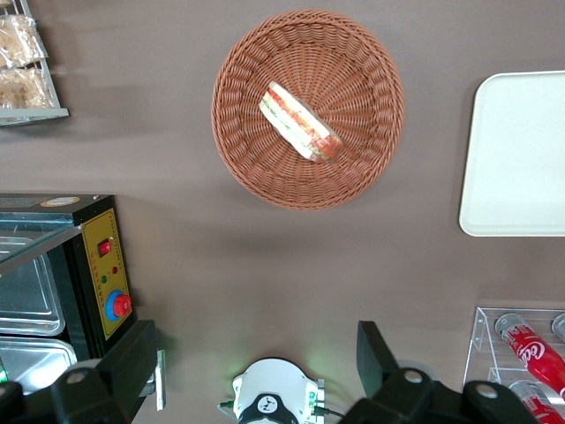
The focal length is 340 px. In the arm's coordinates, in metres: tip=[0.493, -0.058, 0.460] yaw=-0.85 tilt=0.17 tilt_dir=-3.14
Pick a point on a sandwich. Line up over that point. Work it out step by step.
Sandwich: at (299, 124)
Going straight down, the gripper lands at: (306, 171)
Gap right in the image ~ -0.006 m
Gap up in the image ~ 0.081 m
Image right, in the arm's axes = (cos(yaw), sin(yaw)) = (cos(-0.85), sin(-0.85)) = (0.660, -0.751)
Image up, in the arm's axes = (-sin(yaw), cos(yaw)) = (0.751, 0.660)
Move = gap right * image right + gap up * image up = -0.006 * (0.660, -0.751) + 0.081 * (0.751, 0.660) = (0.057, 0.058) m
Target = tip + move = (0.493, -0.058) + (0.057, 0.058) = (0.550, 0.000) m
Length of the move = sqrt(0.057**2 + 0.058**2) = 0.081 m
Lined up before moving (within 0.02 m)? 0.081 >= 0.02, so no
